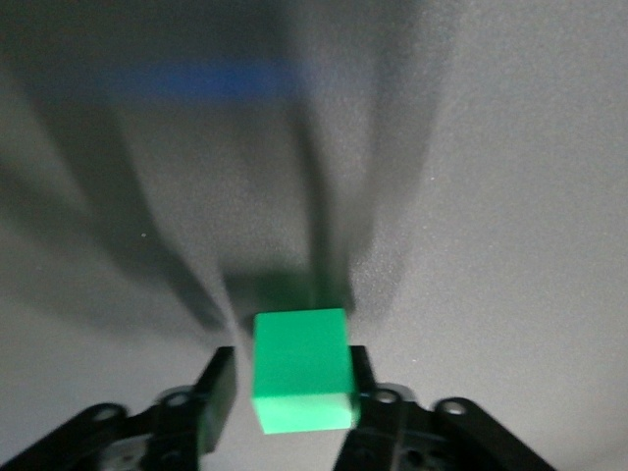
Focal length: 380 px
Which is nearer in depth, the point at x=255, y=264 or the point at x=499, y=324? Answer: point at x=255, y=264
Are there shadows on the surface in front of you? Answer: Yes, dark shadows fall across the surface.
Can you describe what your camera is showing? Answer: A bright green block sits between two black gripper fingers on a plain grey surface, with dark shadows and a faint blue streak beyond it.
please estimate depth for the point at x=85, y=208
Use centimetres. Number only. Answer: 10.8
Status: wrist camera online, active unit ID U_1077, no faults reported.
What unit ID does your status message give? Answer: The active unit ID is U_1077.
Find the depth of the small bright green cube seen at x=303, y=369. Use centimetres. Number only. Answer: 13.2
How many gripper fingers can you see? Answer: Two fingers
Between the point at x=499, y=324 and the small bright green cube seen at x=303, y=369, how far is it? Use centimetres. Number only. Answer: 9.0
